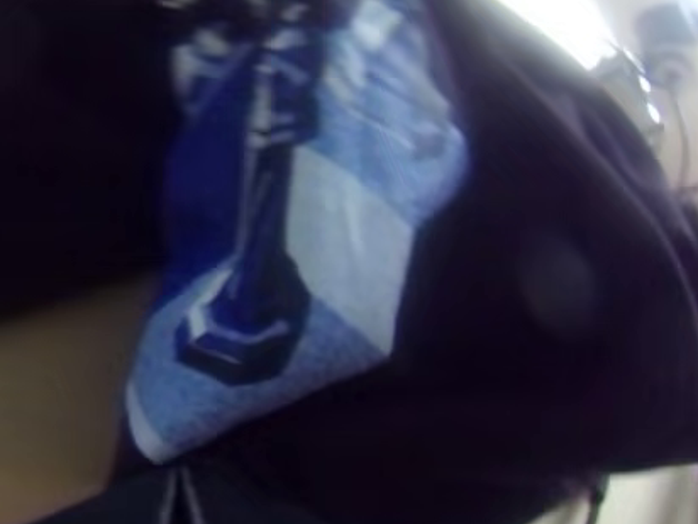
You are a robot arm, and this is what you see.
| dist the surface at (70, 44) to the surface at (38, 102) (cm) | 2.7 |
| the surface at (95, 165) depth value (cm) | 17.9 |
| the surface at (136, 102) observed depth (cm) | 19.1 |
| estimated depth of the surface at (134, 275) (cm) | 18.5 |
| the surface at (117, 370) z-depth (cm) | 17.3 |
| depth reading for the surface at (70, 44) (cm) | 18.0 |
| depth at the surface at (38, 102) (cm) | 17.0 |
